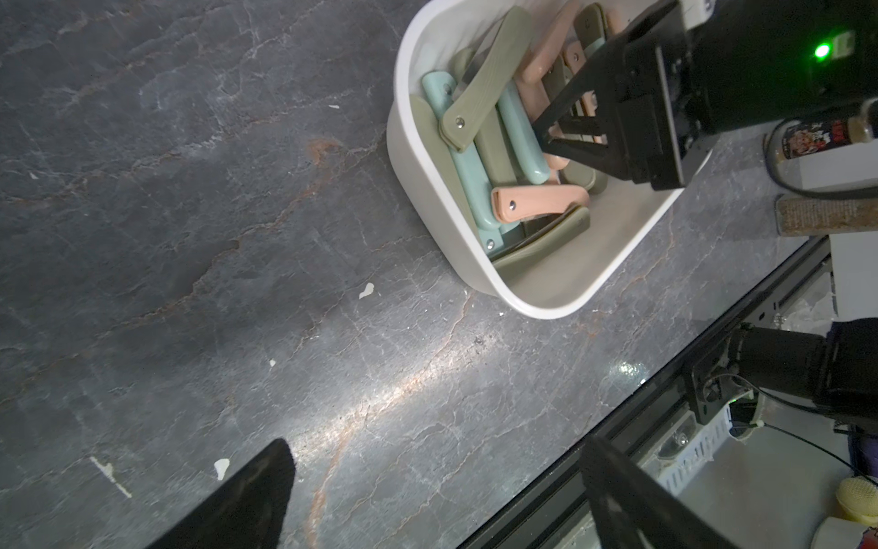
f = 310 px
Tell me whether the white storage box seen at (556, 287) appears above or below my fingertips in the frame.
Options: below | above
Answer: above
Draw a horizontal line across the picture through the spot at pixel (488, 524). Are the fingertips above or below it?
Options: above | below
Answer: above
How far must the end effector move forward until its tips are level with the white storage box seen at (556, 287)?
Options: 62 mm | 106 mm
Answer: 106 mm
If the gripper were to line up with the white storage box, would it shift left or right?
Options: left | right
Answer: right
